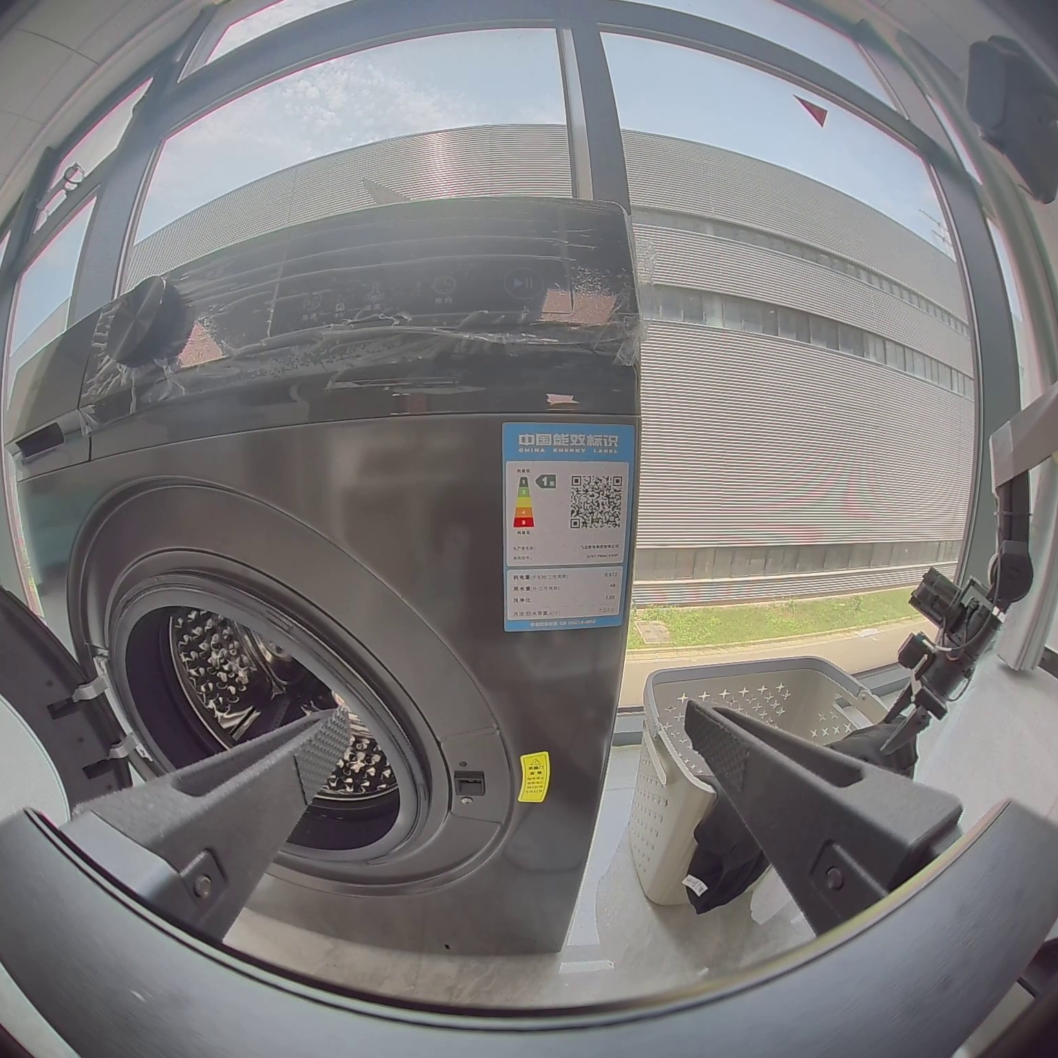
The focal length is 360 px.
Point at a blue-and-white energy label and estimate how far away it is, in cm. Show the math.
Location: (566, 522)
Edge pixels: (568, 423), (568, 629)
Apparent size = 629 - 423 = 206 px
Physical size: about 10.9 cm
Depth = focal length * physical size / apparent size = 360 * 10.9 / 206 = 19.0 cm
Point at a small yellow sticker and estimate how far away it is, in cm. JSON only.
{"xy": [532, 774], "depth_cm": 21.7}
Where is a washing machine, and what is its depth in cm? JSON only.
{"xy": [402, 484], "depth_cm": 17.3}
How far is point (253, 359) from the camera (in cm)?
15.4
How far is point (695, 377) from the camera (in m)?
0.827
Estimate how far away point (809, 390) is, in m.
0.828
